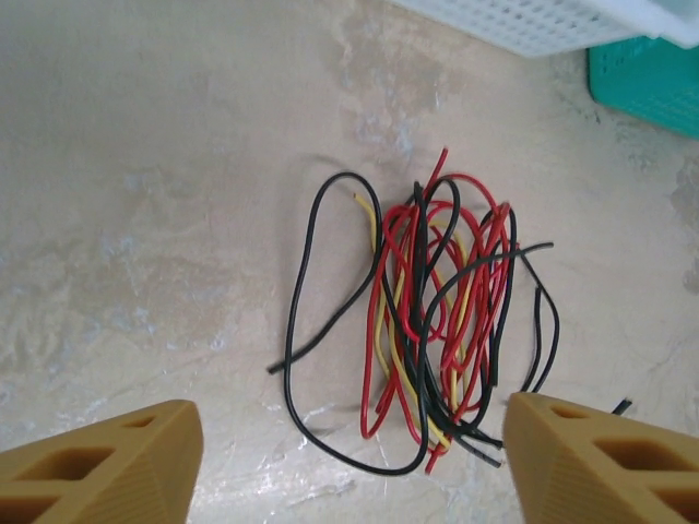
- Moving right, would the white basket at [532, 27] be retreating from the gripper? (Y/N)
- Y
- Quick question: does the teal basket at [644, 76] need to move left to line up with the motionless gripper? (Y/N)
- Y
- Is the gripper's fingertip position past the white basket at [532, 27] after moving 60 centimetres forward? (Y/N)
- Y
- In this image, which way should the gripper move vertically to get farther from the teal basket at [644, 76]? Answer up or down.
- down
